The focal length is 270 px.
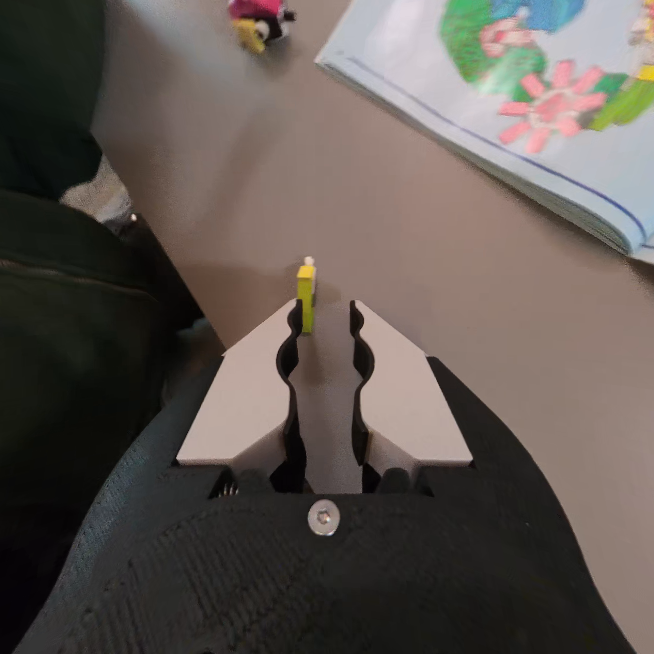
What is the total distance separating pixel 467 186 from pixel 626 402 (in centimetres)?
12.9

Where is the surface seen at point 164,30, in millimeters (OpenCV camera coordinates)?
(-115, -211, 195)

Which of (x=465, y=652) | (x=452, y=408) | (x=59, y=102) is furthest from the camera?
(x=59, y=102)

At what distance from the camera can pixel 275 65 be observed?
0.173 meters

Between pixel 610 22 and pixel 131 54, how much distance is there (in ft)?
0.951

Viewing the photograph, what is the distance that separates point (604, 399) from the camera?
5.17 inches

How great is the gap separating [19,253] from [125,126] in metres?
0.123

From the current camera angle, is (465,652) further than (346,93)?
No

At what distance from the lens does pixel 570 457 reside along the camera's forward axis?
0.136 meters

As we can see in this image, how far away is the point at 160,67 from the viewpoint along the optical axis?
0.646 feet

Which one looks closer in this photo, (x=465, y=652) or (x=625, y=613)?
(x=465, y=652)

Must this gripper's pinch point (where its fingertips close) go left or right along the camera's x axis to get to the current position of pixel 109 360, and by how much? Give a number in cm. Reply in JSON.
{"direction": "left", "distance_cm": 18.4}

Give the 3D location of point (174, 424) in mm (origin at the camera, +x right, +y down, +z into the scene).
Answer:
(-40, 26, 72)

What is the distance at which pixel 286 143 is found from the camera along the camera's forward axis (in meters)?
0.172

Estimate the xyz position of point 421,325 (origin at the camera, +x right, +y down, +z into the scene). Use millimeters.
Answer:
(53, -1, 154)

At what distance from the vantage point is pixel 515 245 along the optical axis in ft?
0.458

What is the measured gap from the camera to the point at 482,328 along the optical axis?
145mm

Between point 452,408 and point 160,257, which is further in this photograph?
point 160,257

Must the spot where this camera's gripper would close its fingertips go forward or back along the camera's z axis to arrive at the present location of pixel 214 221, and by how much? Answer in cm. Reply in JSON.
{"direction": "forward", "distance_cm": 3.6}

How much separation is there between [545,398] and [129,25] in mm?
370

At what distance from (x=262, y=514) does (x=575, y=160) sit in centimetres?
17.9

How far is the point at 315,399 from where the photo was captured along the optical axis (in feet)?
0.569

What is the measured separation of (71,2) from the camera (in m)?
0.178

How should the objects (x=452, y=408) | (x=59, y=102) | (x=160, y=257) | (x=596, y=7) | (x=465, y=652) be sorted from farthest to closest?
(x=160, y=257) → (x=59, y=102) → (x=596, y=7) → (x=452, y=408) → (x=465, y=652)

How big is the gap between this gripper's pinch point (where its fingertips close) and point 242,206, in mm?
92

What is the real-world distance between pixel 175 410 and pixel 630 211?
18.9 centimetres

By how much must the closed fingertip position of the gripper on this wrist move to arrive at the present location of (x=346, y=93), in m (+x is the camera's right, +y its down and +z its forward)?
(0.012, -0.123, 0.008)
